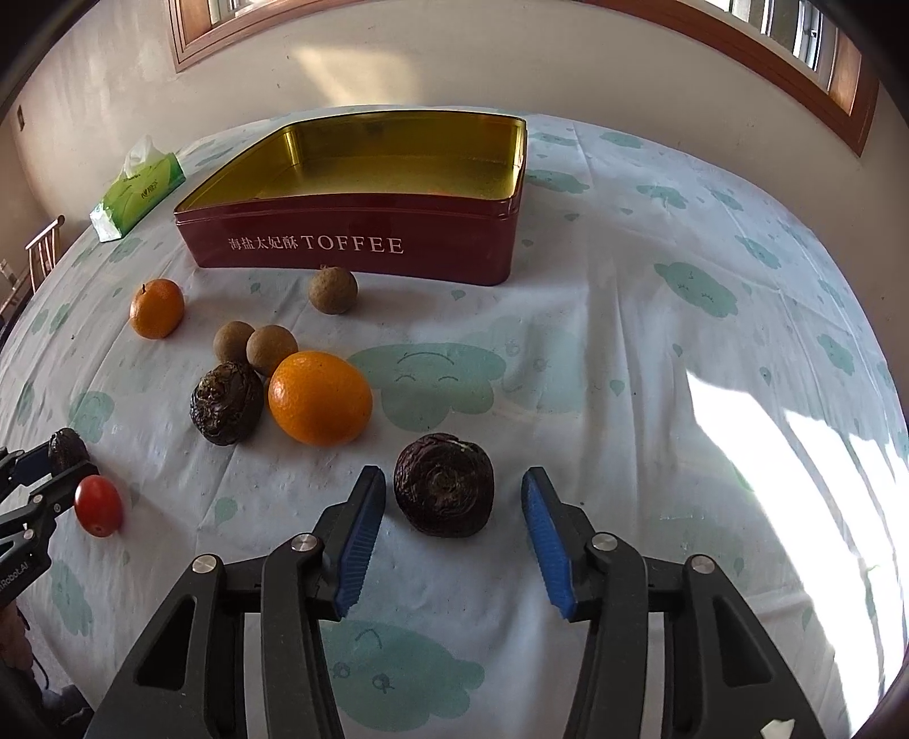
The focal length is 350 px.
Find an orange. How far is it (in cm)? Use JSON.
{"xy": [320, 398], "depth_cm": 11.4}
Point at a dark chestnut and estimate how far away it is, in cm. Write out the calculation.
Pixel: (443, 476)
Edges: (393, 485), (493, 485)
Apparent size = 493 − 393 = 100 px
True size ≈ 3.2 cm
Distance = focal length × true size / apparent size = 350 × 3.2 / 100 = 11.2 cm
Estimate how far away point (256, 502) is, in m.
0.119
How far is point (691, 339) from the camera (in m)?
0.163
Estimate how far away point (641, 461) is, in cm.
12.8
